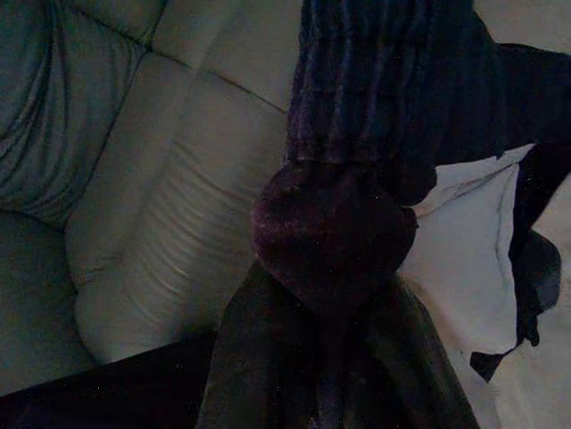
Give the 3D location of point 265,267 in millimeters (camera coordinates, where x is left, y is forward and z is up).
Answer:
(4, 65, -10)

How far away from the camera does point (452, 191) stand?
0.113 m

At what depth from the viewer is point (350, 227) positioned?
61 mm

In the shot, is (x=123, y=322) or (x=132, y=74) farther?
(x=132, y=74)

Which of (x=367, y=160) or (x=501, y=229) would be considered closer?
(x=367, y=160)

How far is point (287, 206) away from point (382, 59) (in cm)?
3.2

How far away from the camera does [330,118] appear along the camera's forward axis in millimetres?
66

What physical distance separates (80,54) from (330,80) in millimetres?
893

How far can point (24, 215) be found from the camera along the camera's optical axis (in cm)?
84.9

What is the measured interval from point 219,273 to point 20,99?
575mm

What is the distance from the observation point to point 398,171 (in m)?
0.071

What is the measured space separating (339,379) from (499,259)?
9.1cm

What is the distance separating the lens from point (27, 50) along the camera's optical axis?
2.373 feet

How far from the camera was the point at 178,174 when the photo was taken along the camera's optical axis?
0.567 m

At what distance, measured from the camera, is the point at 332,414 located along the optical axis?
6.7 cm

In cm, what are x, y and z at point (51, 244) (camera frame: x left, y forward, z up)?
(55.0, 82.3, -7.4)

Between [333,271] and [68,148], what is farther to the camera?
[68,148]

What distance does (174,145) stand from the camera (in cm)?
60.2

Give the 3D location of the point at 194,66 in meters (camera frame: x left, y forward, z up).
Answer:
(0.164, 0.624, 0.253)

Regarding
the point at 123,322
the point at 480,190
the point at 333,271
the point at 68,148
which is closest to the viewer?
the point at 333,271

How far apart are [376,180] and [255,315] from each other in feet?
0.107

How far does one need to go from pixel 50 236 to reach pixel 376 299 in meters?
0.969

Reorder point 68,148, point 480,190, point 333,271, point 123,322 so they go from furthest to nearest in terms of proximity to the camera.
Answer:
point 68,148 → point 123,322 → point 480,190 → point 333,271
